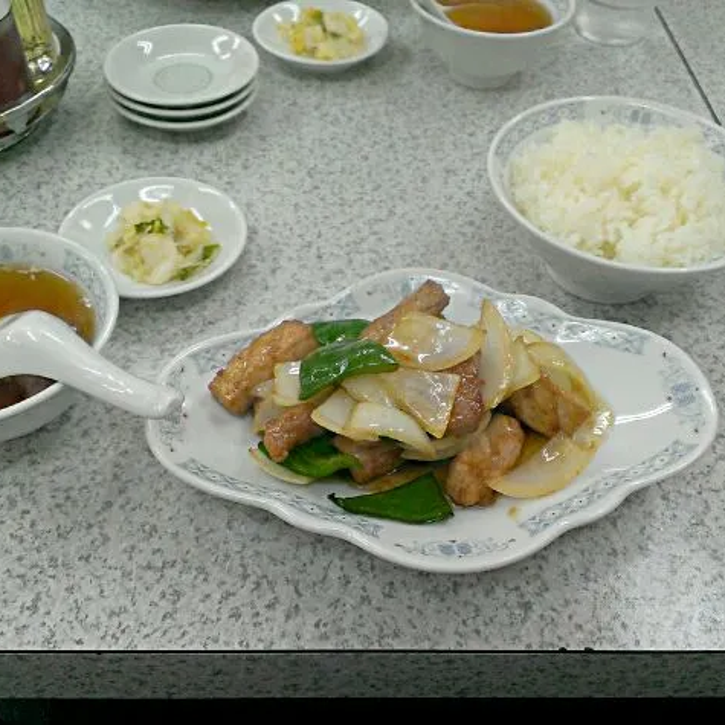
Operator: Estimate depth: the bowl of white rice at pixel [632, 194].
Robot: 640 mm.
Operator: Could you estimate how far the white saucer at pixel [159, 190] is from the camera?
Robot: 689 mm.
Operator: Straight-line distance, the green pepper slice at pixel [402, 502] to the bowl of white rice at pixel [632, 194]?
Robot: 232 mm.
Operator: Camera-to-green pepper slice at pixel [402, 502] range?
Robot: 514 mm.
Operator: Distance, pixel [90, 483] to the white saucer at pixel [159, 190]?
Robot: 206 mm.
